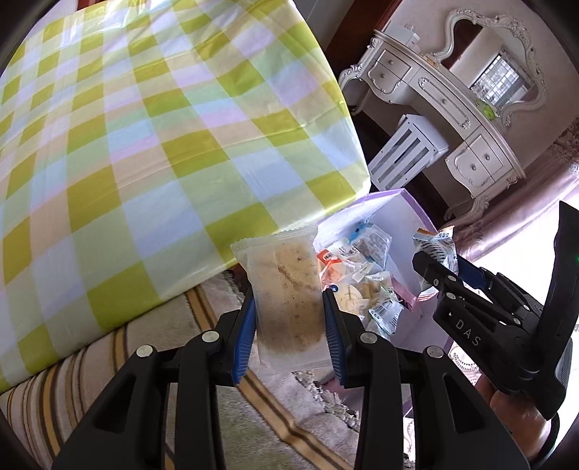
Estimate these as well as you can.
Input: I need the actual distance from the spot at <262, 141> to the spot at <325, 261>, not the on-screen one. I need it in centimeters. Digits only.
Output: 15.9
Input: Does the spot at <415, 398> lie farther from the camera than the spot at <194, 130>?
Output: no
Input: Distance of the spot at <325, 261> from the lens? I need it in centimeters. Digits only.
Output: 26.6
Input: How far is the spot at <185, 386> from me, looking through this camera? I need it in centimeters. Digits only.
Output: 5.0
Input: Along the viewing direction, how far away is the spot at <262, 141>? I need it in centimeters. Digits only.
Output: 23.3
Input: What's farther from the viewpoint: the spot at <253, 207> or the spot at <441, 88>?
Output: spot at <441, 88>
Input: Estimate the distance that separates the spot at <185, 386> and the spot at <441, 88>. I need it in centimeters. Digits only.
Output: 139.3
